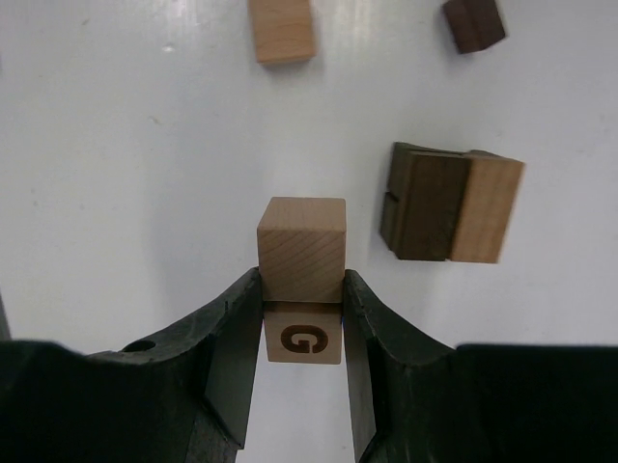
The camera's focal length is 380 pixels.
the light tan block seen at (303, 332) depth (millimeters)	142
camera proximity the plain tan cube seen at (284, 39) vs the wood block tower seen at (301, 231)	wood block tower
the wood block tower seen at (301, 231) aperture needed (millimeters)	28
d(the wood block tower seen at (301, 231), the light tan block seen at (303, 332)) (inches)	1.7
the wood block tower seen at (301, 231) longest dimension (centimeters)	6.5
